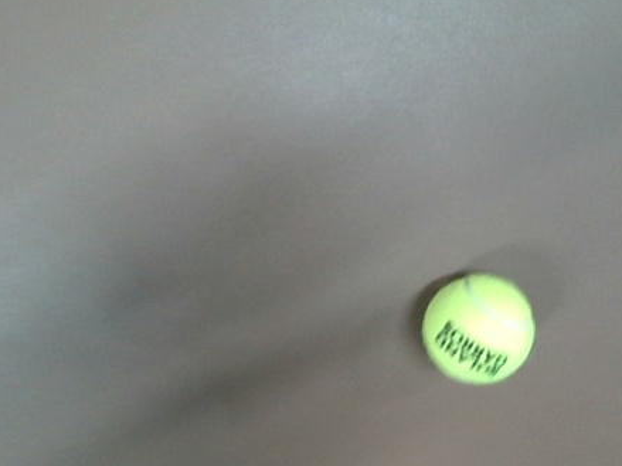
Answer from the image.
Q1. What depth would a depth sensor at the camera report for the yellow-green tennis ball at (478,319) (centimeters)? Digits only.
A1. 31.8

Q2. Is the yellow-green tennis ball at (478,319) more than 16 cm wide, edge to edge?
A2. No

